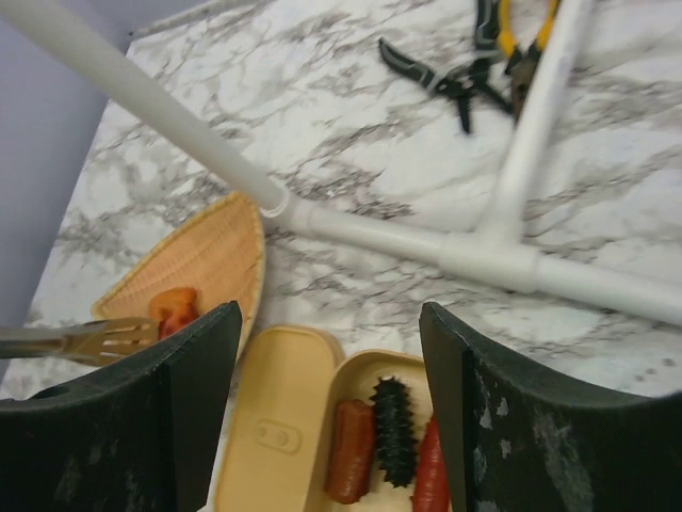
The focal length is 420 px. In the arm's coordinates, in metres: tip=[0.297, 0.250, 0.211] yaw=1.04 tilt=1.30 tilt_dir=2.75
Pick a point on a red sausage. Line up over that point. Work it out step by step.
Red sausage: pixel (432, 493)
Spot straight below the gripper: (458, 374)
Error right in the picture ≈ -0.018 m
Error up in the picture ≈ -0.076 m
Picture right, in the arm's axes = (cos(yaw), sin(yaw)) = (cos(1.04), sin(1.04)) = (0.506, 0.862)
Picture up, in the arm's axes = (-sin(yaw), cos(yaw)) = (-0.862, 0.506)
Move = error right × picture right + error up × picture up = -0.018 × (0.506, 0.862) + (-0.076) × (-0.862, 0.506) = (0.056, -0.054) m
Goal = tip + move = (0.297, 0.250) + (0.056, -0.054) = (0.353, 0.196) m
Distance to move = √(0.056² + (-0.054)²) = 0.078 m
Already lined up (within 0.02 m)? 0.078 ≥ 0.02, so no
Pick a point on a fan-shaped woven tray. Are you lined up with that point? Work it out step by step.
Fan-shaped woven tray: pixel (214, 255)
Spot straight below the gripper: (458, 374)
Error right in the picture ≈ -0.238 m
Error up in the picture ≈ 0.137 m
Picture right, in the arm's axes = (cos(yaw), sin(yaw)) = (cos(1.04), sin(1.04)) = (0.506, 0.862)
Picture up, in the arm's axes = (-sin(yaw), cos(yaw)) = (-0.862, 0.506)
Move = error right × picture right + error up × picture up = -0.238 × (0.506, 0.862) + 0.137 × (-0.862, 0.506) = (-0.239, -0.136) m
Goal = tip + move = (0.297, 0.250) + (-0.239, -0.136) = (0.058, 0.114) m
Distance to move = √((-0.239)² + (-0.136)²) = 0.275 m
Lined up (within 0.02 m)? 0.275 ≥ 0.02, so no
